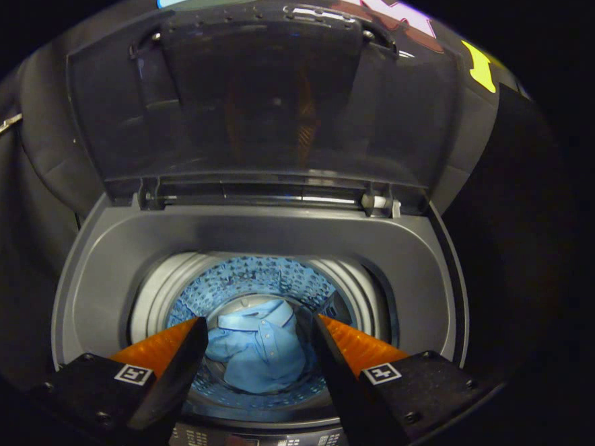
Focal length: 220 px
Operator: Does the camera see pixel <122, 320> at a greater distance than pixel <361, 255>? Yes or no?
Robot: no
